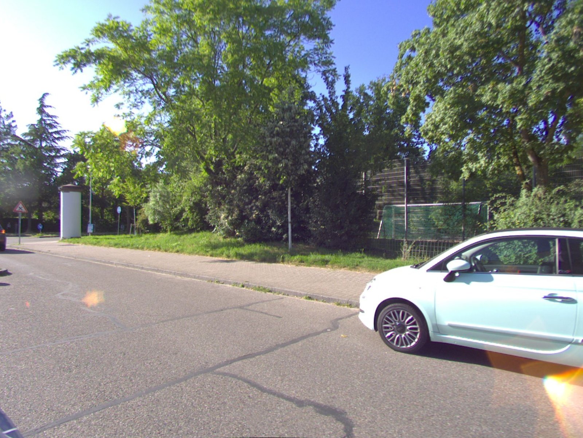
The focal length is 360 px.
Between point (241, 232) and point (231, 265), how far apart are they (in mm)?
4315

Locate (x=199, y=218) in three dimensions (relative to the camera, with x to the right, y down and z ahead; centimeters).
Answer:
(-510, -3, 1978)

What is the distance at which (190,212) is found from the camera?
1997cm

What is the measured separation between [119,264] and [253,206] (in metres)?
5.96

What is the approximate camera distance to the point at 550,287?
3598mm

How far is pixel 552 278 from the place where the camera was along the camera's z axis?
364 centimetres

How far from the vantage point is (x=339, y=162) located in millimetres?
13807

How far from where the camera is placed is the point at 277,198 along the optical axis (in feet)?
50.7

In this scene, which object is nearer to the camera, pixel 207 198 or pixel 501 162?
pixel 501 162

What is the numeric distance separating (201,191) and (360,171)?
859 centimetres

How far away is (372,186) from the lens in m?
12.9

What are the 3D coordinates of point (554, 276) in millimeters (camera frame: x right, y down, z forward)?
(2509, 529, 3649)

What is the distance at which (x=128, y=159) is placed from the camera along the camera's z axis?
17.5m

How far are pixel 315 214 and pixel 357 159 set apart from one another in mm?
2706

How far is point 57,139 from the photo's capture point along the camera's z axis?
58.7 m

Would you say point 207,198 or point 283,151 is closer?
point 283,151

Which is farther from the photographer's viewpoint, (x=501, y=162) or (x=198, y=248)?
(x=198, y=248)

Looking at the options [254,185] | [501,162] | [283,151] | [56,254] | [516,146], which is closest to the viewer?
[516,146]

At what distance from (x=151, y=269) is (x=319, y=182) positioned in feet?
23.2

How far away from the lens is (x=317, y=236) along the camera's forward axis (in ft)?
45.3

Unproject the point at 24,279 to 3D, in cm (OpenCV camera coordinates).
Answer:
(-730, 160, 953)

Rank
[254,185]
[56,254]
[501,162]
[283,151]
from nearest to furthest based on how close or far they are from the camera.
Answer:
[501,162] → [283,151] → [254,185] → [56,254]

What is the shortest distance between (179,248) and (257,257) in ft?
17.6
